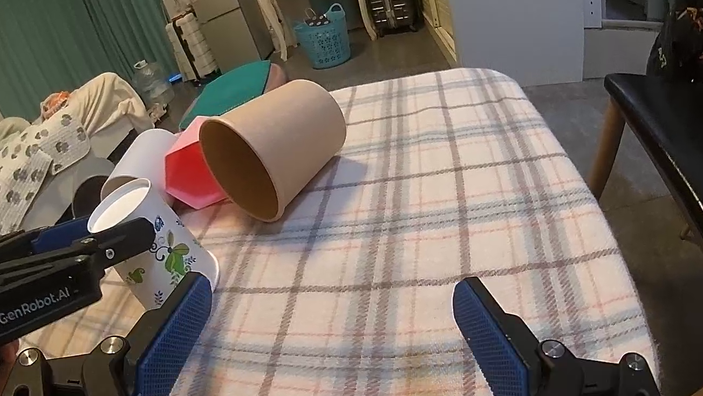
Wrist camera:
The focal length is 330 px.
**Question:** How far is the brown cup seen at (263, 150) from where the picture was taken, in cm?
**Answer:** 20.0 centimetres

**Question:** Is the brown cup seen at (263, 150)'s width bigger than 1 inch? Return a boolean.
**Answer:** true

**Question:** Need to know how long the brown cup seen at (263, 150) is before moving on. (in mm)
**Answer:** 115 millimetres

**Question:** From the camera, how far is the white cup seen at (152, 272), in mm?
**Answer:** 176 millimetres

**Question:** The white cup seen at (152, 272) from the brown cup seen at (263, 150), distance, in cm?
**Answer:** 10.3 centimetres

